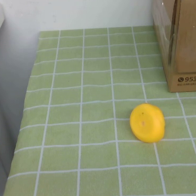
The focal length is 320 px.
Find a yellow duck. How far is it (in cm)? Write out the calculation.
Pixel: (146, 122)
Opposite edges: (147, 103), (147, 142)
Size in pixels = 142 - 103 = 39 px
Actual size ≈ 4.5 cm
Depth = focal length * actual size / size in pixels = 320 * 4.5 / 39 = 36.9 cm
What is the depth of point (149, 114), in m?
0.368
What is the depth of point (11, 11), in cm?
56.9
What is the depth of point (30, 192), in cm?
33.4
